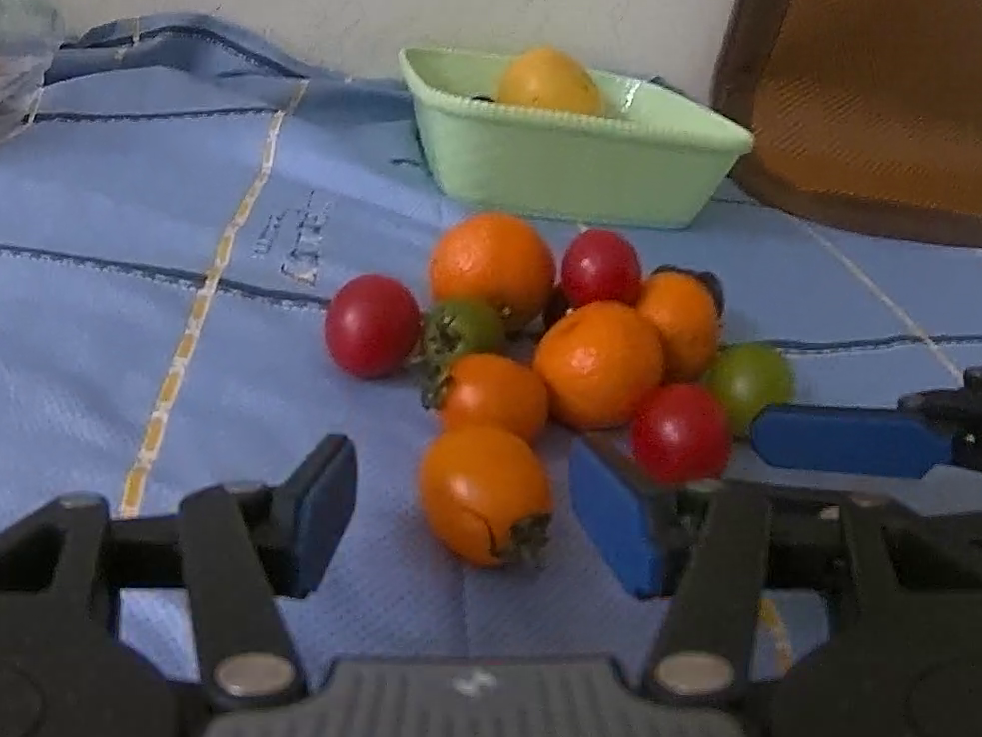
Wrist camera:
Q1. how far is the yellow-orange fruit at 548,81 from the orange persimmon at 484,494 in real life
Measure in cm. Leave out the unit.
A1. 30.1

Q2. Does a 5 cm opening suffice to grasp the orange persimmon at 484,494 across its width? (Y/N)
A2. Y

Q3. What's the camera's distance to the orange persimmon at 484,494 in cm? Leave out the unit.
A3. 16.0

Q4. Depth reading at the yellow-orange fruit at 548,81 in cm? Leave out the unit.
A4. 41.2

